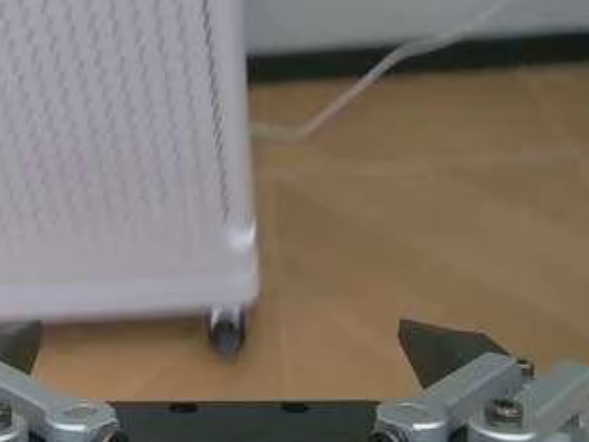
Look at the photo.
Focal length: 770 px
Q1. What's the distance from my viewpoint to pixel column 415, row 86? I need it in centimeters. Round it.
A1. About 120 cm.

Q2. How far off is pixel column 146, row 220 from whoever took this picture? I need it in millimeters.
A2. Looks like 688 mm.

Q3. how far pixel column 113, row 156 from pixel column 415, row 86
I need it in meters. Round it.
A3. Best guess: 0.68 m.

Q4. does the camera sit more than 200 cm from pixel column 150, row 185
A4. no

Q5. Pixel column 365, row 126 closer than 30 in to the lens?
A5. no

